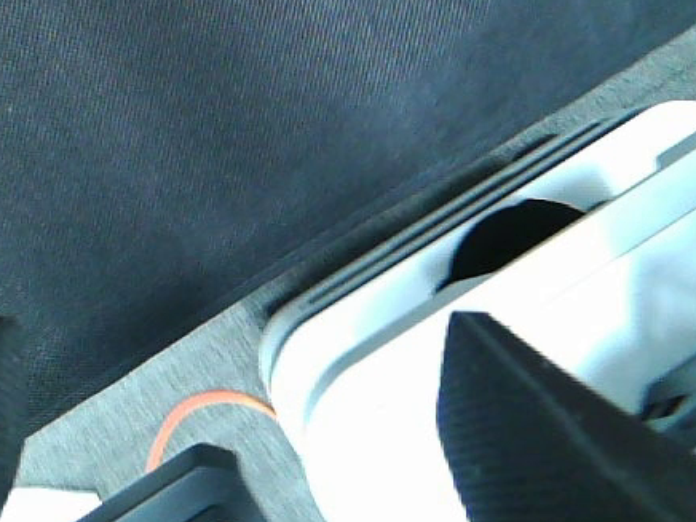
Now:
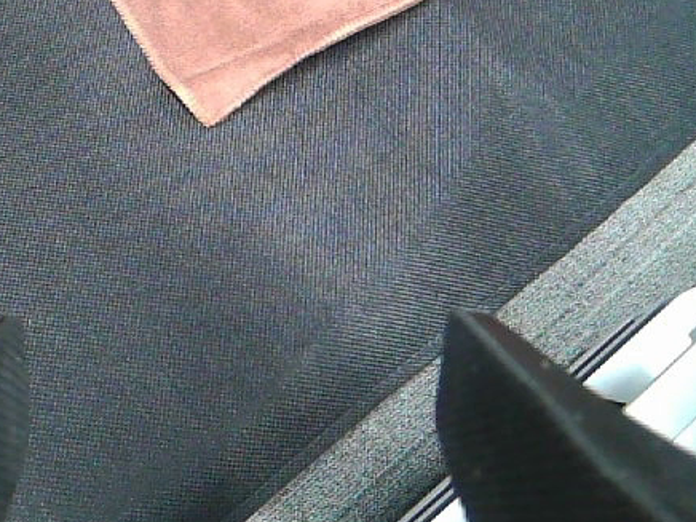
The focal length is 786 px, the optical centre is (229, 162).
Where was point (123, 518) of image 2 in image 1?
[98, 308]
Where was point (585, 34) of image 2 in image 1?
out of view
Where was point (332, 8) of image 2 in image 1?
out of view
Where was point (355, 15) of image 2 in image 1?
out of view
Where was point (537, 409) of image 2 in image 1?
on the gripper
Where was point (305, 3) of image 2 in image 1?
out of view
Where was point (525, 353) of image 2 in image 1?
on the gripper
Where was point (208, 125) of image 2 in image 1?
out of view
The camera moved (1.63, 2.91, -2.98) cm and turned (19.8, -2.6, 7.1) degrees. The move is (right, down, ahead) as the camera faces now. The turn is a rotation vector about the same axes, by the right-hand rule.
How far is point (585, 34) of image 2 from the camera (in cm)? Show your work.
Match in image 1: out of view, so can't triangulate
Depth ≈ 38.2 cm
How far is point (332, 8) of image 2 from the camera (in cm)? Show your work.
Match in image 1: out of view, so can't triangulate
Depth ≈ 38.6 cm
